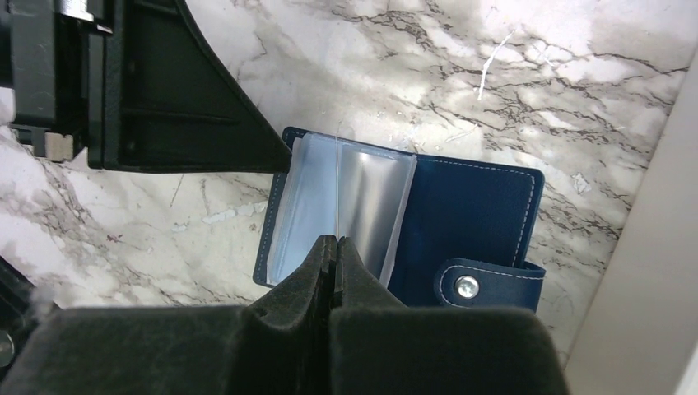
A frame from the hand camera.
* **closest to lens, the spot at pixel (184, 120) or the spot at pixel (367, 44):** the spot at pixel (184, 120)
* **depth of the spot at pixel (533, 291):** 14 centimetres
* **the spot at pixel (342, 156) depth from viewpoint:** 21 centimetres
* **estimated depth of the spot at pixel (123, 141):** 13 centimetres
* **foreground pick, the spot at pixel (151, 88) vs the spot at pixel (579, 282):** the spot at pixel (151, 88)
